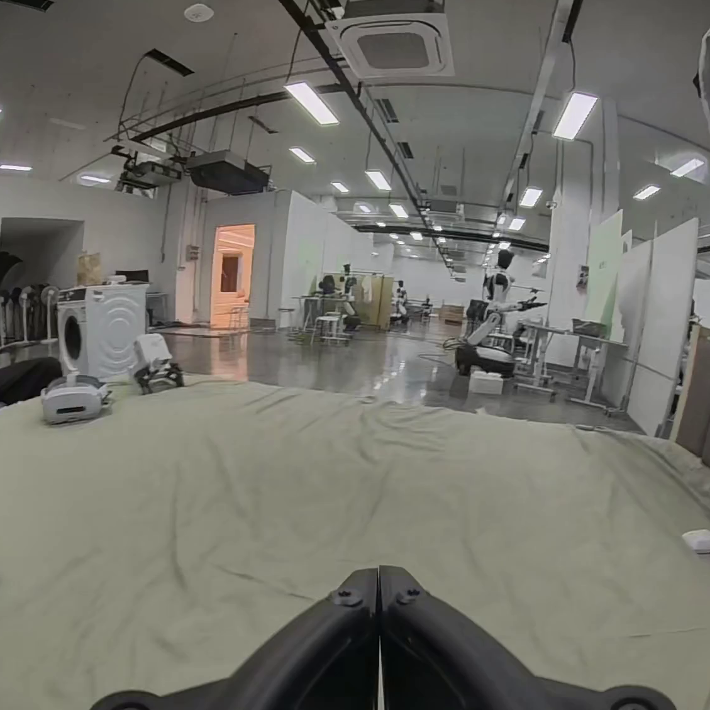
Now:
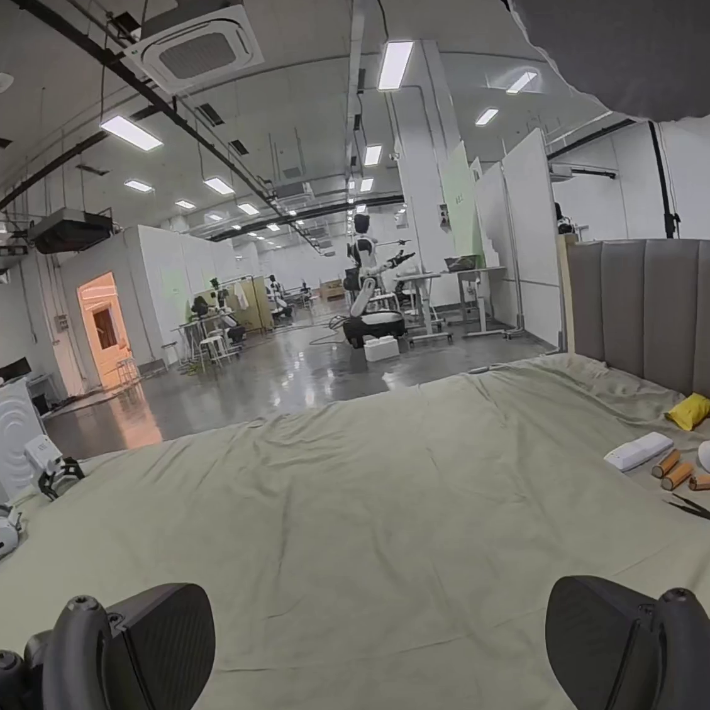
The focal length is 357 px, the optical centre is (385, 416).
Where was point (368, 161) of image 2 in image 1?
[525, 202]
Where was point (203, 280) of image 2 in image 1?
[337, 262]
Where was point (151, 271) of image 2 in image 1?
[291, 237]
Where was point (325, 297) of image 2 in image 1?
[443, 319]
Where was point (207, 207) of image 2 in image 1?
[359, 196]
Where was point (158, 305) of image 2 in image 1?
[288, 270]
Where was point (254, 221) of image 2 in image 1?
[400, 224]
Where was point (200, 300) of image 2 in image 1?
[329, 280]
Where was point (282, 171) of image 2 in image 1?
[440, 186]
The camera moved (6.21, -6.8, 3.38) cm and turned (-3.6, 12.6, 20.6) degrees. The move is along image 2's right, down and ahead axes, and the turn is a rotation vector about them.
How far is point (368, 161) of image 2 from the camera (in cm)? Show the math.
Same point in image 1: (525, 202)
Lens distortion: too large to triangulate
Depth ~ 581.0 cm
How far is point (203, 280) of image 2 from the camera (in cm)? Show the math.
Same point in image 1: (337, 262)
Lens distortion: too large to triangulate
Depth ~ 616.0 cm
